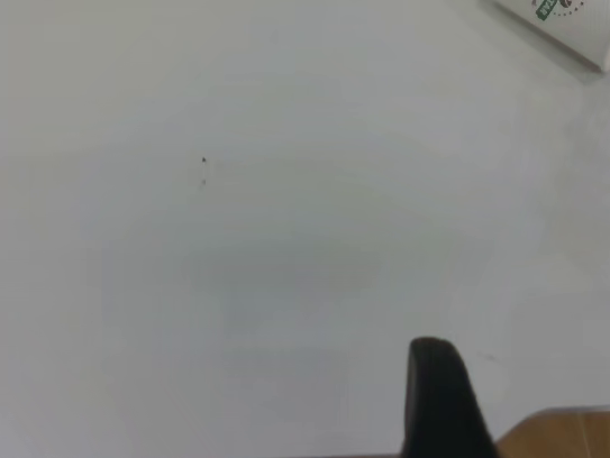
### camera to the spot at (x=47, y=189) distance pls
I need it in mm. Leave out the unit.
564

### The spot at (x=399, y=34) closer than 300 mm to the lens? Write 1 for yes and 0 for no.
0

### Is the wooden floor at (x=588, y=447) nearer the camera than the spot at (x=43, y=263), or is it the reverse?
spot at (x=43, y=263)

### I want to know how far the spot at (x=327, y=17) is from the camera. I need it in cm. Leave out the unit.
63.1

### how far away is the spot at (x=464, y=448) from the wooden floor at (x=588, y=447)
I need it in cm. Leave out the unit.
138.2

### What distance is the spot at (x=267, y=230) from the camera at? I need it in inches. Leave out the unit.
21.3

